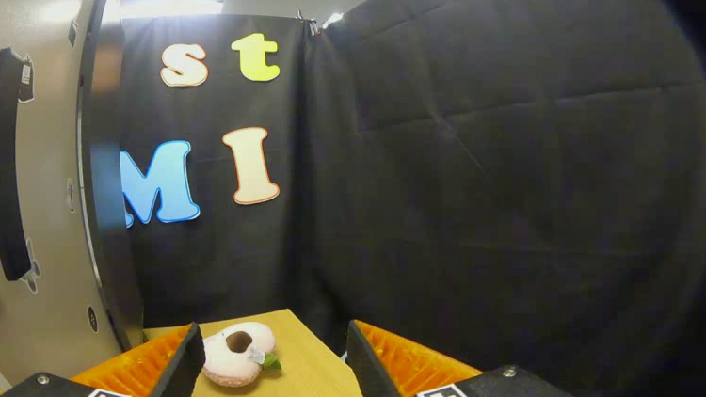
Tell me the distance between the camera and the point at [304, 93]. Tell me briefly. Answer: About 1036 mm from the camera.
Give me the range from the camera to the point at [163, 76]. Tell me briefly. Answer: 793 mm.
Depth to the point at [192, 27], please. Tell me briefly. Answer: I'd estimate 851 mm.
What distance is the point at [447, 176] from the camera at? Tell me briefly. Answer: About 737 mm from the camera.
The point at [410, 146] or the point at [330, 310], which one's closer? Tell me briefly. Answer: Closer: the point at [410, 146]
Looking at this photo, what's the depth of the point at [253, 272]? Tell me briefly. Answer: Roughly 925 mm from the viewpoint.
